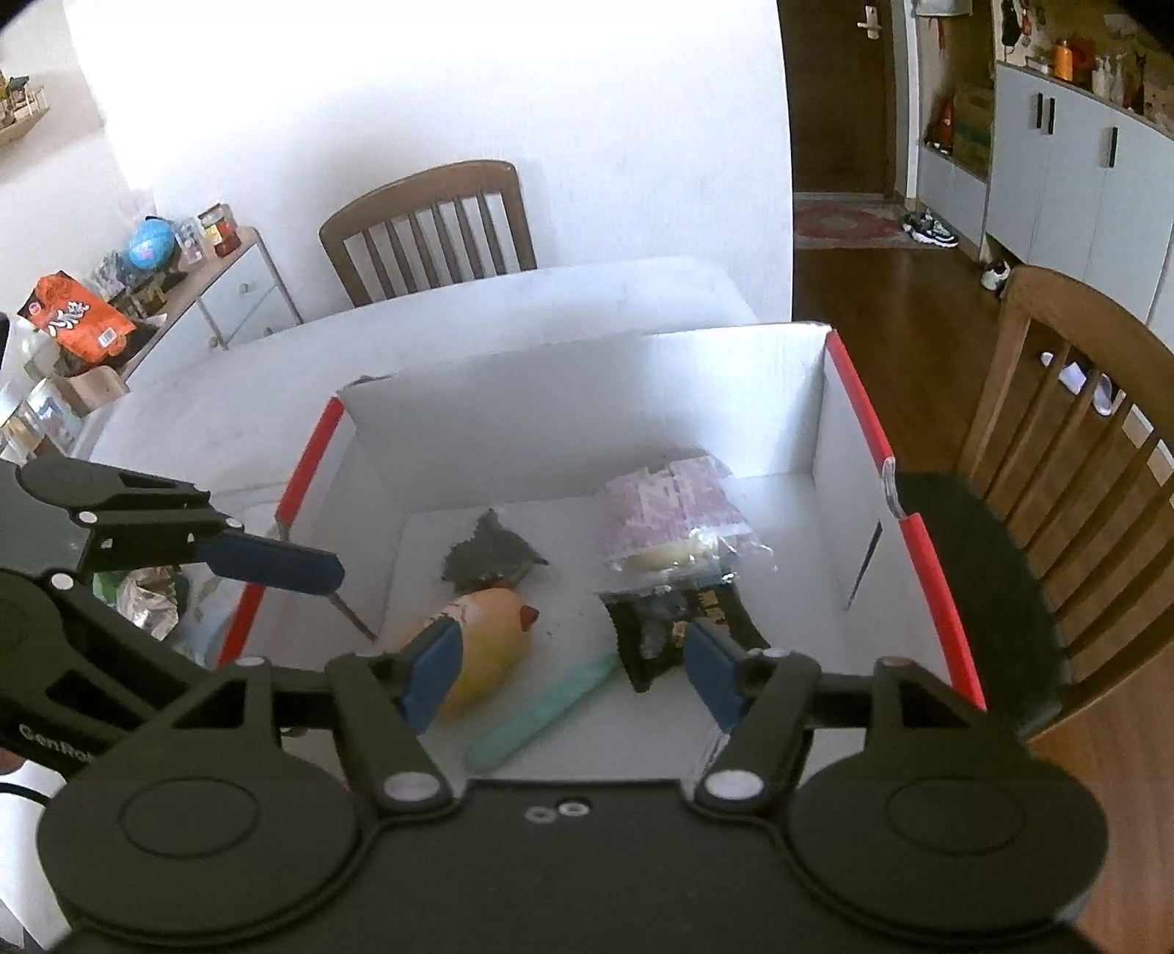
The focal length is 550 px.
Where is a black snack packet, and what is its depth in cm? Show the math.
Pixel: (650, 621)
Endpoints: (617, 645), (740, 600)
Apparent size = sqrt((740 - 617)^2 + (645 - 600)^2) = 131 px
Physical size ≈ 6.4 cm
Distance from the camera = focal length * physical size / apparent size = 550 * 6.4 / 131 = 26.9 cm
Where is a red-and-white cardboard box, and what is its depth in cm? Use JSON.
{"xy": [405, 455], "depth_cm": 32.9}
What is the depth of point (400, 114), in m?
0.92
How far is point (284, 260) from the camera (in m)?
1.18
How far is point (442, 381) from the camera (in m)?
0.29
